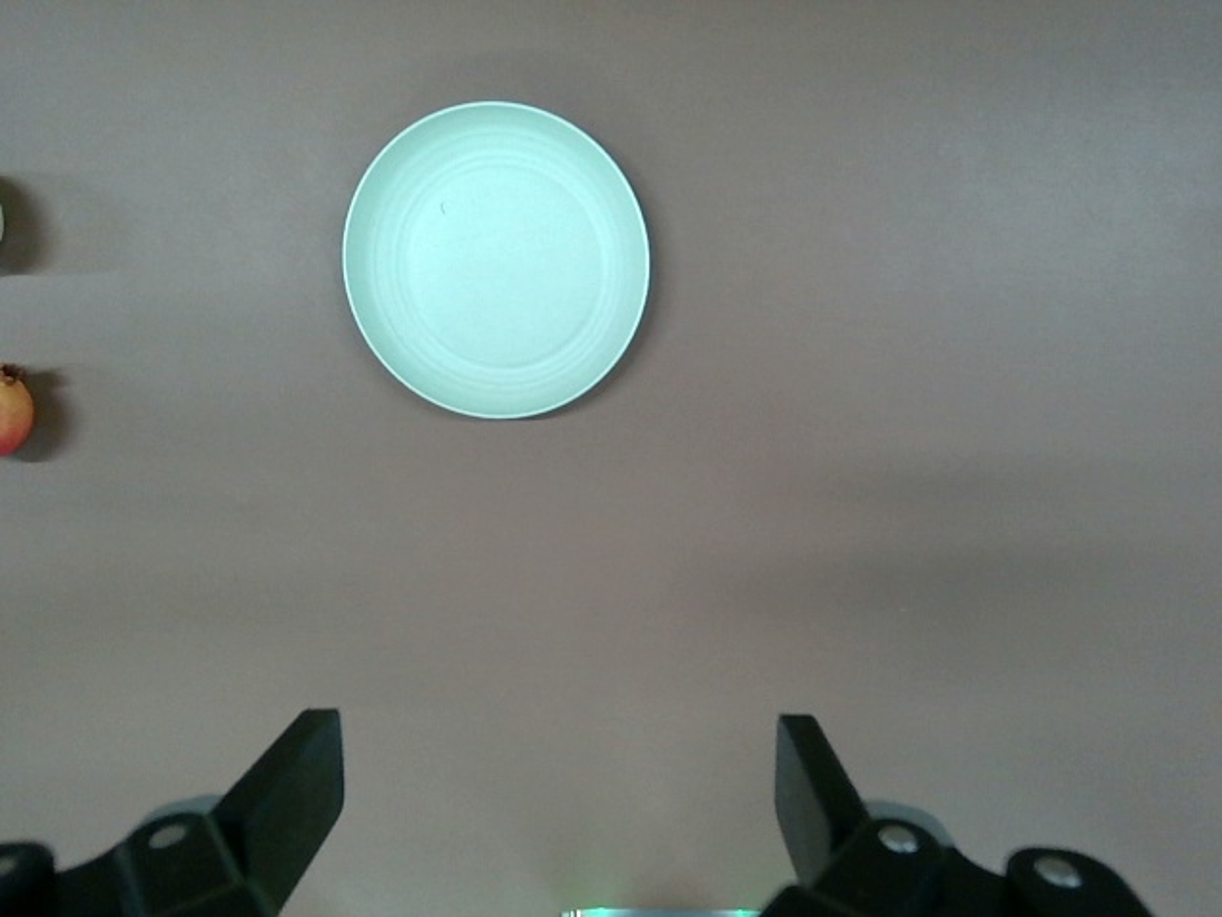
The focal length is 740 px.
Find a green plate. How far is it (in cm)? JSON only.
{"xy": [497, 258], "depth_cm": 56.1}
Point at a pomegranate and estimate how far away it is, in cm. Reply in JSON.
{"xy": [12, 411], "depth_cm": 55.8}
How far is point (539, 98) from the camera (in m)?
0.54
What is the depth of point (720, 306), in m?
0.57
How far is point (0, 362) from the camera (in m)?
0.59
